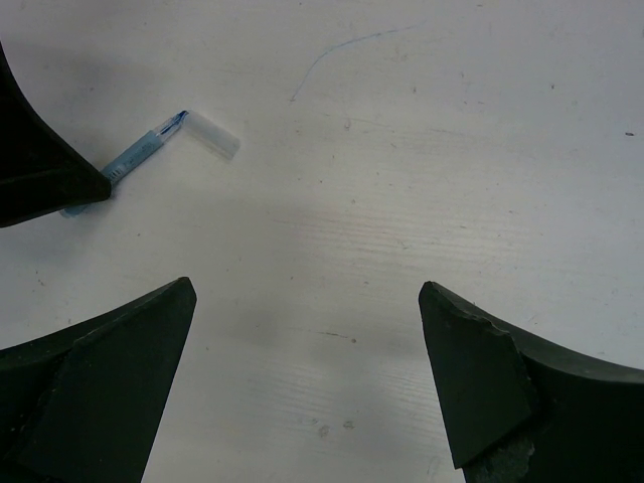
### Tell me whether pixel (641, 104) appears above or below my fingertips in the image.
above

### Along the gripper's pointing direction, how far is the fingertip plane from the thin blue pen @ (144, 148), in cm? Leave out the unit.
13.1

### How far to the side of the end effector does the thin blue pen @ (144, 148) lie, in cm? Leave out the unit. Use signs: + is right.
-11.2

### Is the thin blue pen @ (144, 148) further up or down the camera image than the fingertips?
up

